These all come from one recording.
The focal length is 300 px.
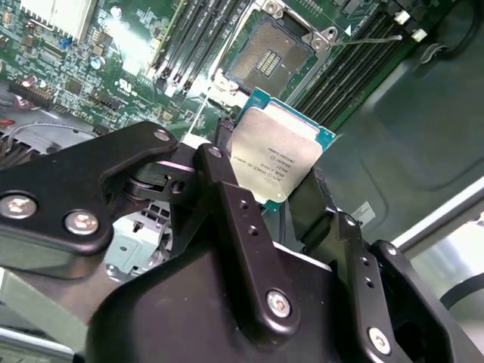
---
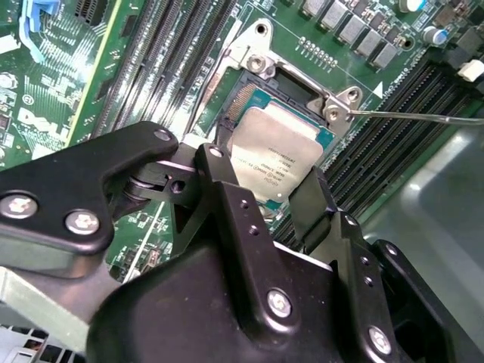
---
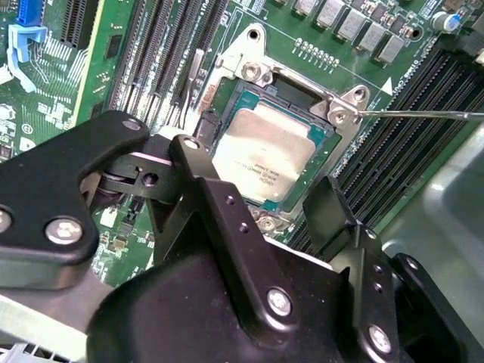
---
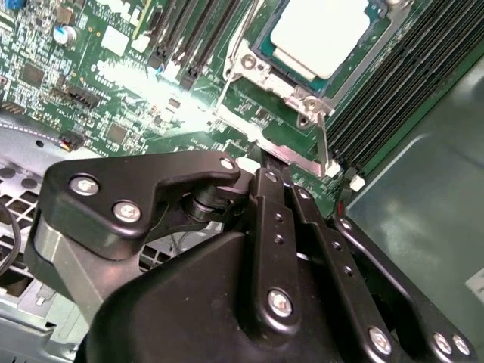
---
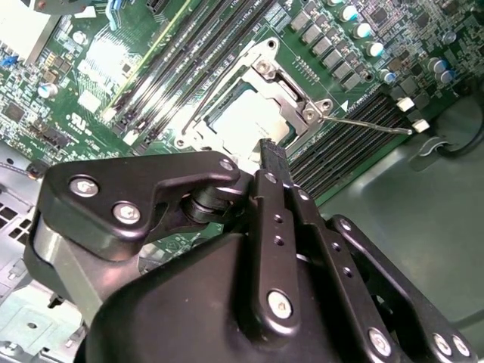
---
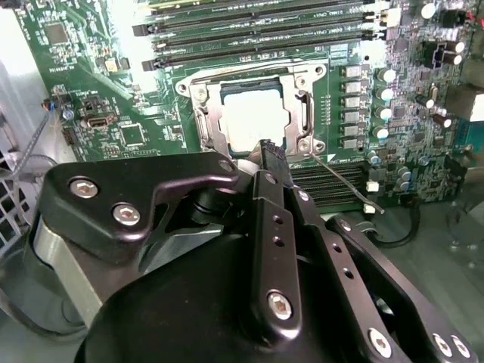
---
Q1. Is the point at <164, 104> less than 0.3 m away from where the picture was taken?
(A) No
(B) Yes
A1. (B) Yes

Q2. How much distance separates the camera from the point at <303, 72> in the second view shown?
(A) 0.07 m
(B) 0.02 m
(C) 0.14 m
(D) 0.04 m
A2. (C) 0.14 m

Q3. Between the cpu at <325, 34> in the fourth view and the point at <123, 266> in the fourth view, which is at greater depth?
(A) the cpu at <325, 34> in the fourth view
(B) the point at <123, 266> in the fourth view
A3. (A) the cpu at <325, 34> in the fourth view

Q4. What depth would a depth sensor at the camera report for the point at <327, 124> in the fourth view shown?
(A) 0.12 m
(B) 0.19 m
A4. (B) 0.19 m

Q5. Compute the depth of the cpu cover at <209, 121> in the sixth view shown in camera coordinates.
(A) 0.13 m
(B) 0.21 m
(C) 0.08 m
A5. (B) 0.21 m

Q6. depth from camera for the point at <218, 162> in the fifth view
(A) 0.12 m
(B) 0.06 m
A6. (A) 0.12 m

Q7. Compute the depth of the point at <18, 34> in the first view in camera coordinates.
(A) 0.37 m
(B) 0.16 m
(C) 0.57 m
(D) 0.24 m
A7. (D) 0.24 m

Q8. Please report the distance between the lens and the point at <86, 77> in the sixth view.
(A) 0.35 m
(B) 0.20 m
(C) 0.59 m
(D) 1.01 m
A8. (B) 0.20 m

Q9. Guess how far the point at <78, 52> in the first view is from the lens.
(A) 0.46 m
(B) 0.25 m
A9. (B) 0.25 m

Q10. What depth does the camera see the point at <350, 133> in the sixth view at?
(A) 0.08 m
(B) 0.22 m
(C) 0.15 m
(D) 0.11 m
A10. (B) 0.22 m

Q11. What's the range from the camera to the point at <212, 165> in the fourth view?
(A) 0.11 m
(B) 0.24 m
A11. (A) 0.11 m

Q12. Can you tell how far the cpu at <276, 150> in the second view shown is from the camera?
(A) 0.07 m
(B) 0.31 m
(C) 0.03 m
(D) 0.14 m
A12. (D) 0.14 m

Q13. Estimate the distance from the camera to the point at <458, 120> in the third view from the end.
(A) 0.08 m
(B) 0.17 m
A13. (B) 0.17 m

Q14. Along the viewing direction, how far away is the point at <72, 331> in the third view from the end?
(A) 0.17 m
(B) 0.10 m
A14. (A) 0.17 m

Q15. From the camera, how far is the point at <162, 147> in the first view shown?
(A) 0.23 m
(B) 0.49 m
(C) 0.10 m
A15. (C) 0.10 m

